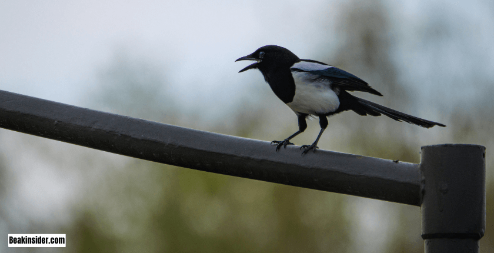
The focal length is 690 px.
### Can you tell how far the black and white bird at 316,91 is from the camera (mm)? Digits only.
1199

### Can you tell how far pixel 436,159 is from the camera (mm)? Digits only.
741

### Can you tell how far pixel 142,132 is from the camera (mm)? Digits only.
795

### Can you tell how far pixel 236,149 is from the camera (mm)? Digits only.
776

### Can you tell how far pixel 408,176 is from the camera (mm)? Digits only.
741

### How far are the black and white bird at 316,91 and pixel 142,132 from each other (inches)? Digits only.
18.7

